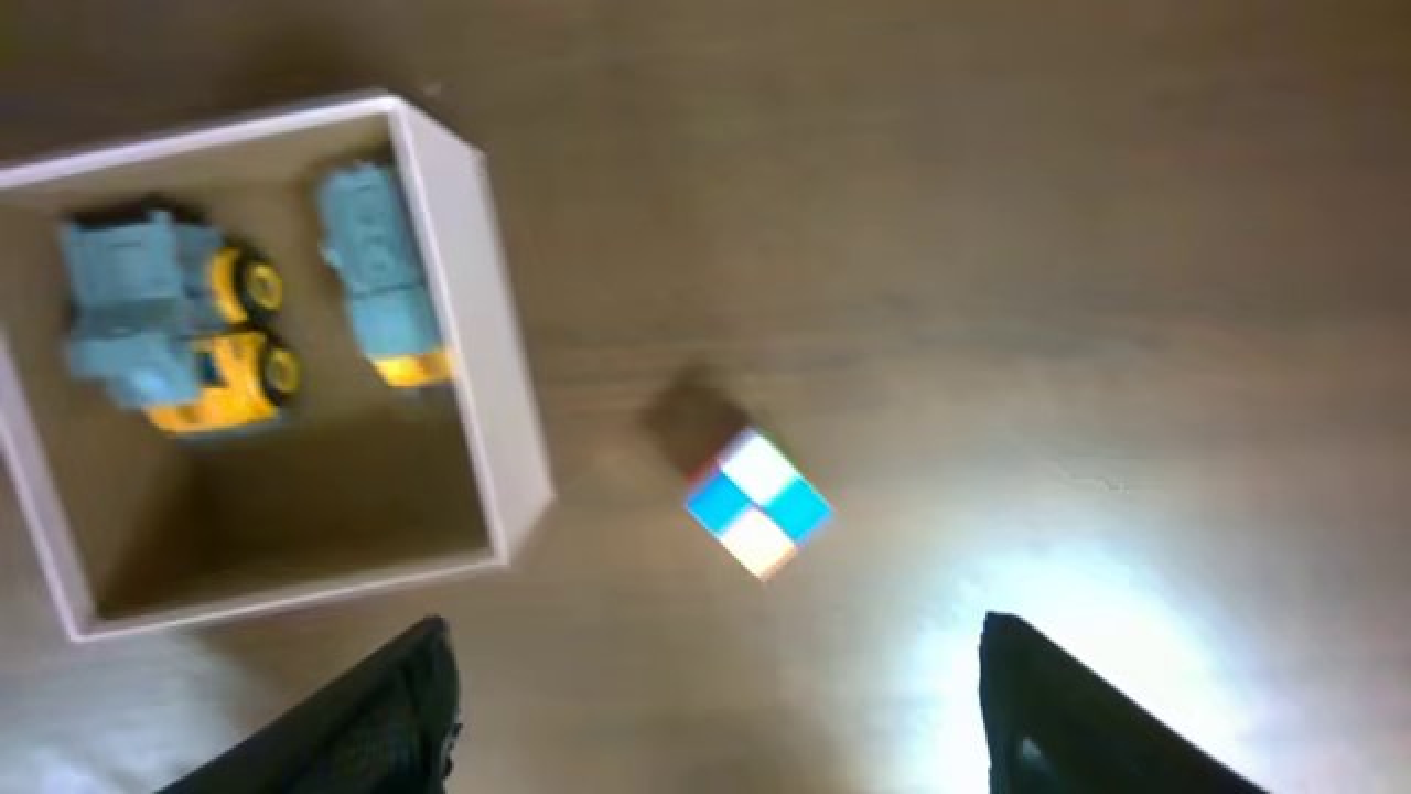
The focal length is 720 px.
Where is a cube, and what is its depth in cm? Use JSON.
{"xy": [752, 499], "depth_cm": 33.7}
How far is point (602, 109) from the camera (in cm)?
36.4
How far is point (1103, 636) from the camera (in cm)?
40.2
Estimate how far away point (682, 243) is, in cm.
37.3
